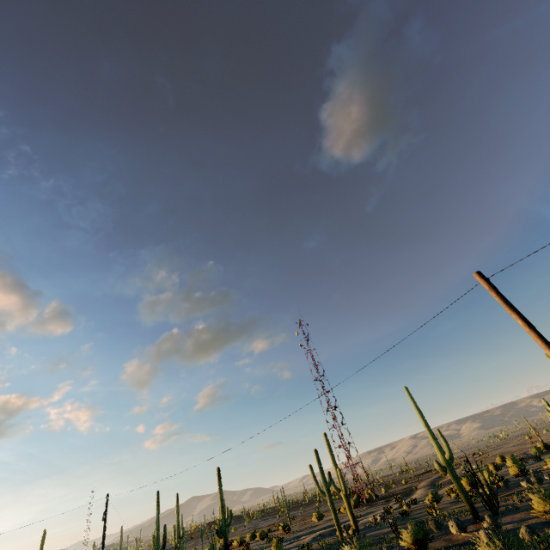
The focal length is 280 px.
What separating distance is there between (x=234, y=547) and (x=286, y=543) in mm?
35675

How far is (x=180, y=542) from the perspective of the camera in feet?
131

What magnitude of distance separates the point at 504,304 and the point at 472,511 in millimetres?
25045

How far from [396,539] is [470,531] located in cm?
603

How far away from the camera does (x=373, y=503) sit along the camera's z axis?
68125mm

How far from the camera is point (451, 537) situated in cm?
1938

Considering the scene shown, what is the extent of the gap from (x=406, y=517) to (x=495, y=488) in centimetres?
1256

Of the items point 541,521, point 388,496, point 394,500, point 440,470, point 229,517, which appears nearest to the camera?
point 541,521

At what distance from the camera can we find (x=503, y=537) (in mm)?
16172

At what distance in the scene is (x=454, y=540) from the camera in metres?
18.7

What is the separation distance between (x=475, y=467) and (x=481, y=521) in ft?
248

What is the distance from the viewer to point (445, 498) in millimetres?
37719

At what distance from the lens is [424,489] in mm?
63469

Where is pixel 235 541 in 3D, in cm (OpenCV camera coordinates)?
(-850, 5798, 5975)

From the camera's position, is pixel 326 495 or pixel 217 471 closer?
pixel 326 495

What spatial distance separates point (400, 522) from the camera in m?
29.5

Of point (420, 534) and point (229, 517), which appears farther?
point (229, 517)

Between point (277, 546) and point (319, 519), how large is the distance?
1619 inches

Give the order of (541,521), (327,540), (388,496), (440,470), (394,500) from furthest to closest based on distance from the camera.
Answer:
1. (388,496)
2. (394,500)
3. (327,540)
4. (440,470)
5. (541,521)

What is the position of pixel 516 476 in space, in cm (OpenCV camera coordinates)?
(3560, 2966, 4047)

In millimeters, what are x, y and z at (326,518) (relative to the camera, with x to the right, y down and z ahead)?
(11993, 57143, 64500)

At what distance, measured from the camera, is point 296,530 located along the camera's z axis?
57250mm
